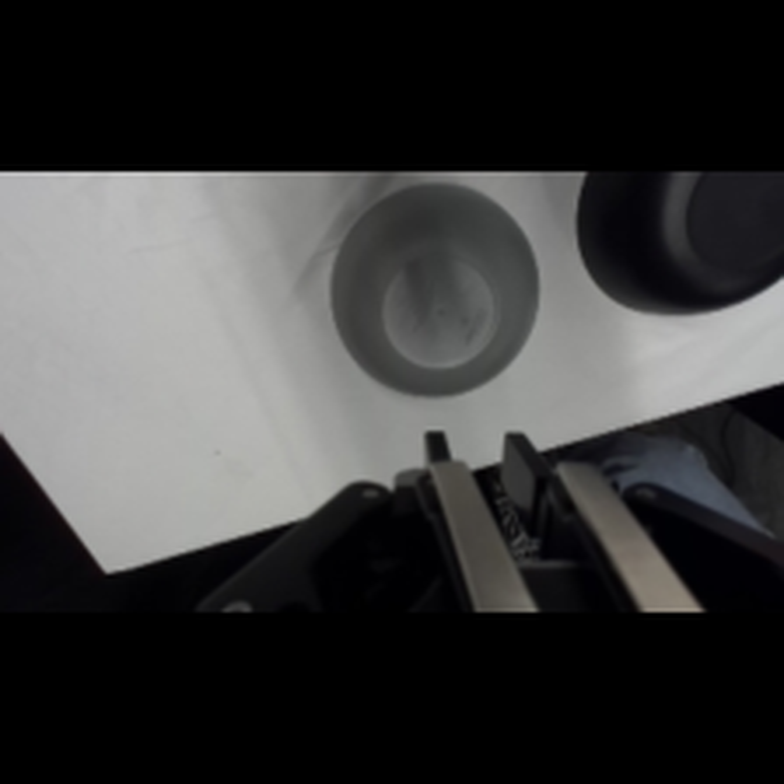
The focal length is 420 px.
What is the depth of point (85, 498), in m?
0.440
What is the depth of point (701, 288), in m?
0.306
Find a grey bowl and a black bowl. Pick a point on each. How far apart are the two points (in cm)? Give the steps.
Grey bowl: pixel (435, 288), depth ~ 30.3 cm
Black bowl: pixel (656, 239), depth ~ 30.4 cm
Gap across the image ~ 16.3 cm
Depth gap = 30.4 - 30.3 = 0.1 cm
Distance = sqrt(gap across the image**2 + depth gap**2) = sqrt(16.3**2 + 0.1**2) = 16.3 cm
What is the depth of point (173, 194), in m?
0.333
